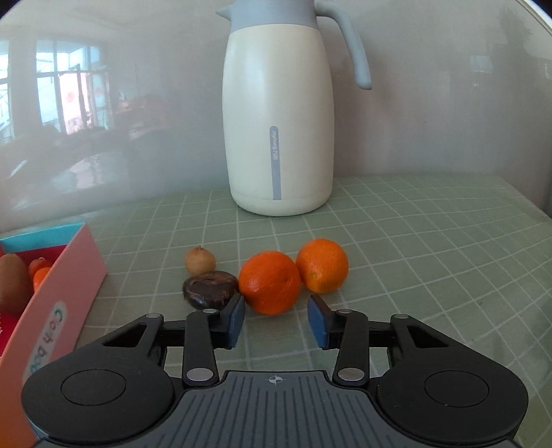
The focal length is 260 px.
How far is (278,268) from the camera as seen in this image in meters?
0.156

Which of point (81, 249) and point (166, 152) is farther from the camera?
point (166, 152)

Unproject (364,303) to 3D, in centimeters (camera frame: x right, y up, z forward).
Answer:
(6.5, -4.7, 17.6)

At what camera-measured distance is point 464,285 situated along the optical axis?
0.176m

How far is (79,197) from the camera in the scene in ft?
1.171

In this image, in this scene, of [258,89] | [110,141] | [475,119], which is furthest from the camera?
[475,119]

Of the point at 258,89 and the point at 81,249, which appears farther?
the point at 258,89

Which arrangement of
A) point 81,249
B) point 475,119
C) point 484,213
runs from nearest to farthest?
point 81,249, point 484,213, point 475,119

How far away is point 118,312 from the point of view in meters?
0.175

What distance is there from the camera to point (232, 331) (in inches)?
3.88

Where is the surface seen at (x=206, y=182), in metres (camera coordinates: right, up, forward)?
(-0.107, 0.088, 0.384)

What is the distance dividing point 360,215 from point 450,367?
9.41 inches

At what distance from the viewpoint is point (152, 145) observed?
340 millimetres

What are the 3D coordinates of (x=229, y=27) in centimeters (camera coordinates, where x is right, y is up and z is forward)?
(-6.4, 29.3, 26.4)

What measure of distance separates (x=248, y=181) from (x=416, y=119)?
32.1 cm

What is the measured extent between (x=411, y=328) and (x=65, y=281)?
0.710ft

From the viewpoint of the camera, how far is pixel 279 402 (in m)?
0.051

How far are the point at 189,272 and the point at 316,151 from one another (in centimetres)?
17.1

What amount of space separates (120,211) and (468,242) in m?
0.453

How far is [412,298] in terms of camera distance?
17.5 centimetres

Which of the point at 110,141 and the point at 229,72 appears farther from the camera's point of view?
the point at 110,141

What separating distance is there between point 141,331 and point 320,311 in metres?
0.075

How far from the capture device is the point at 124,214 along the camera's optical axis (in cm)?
31.8
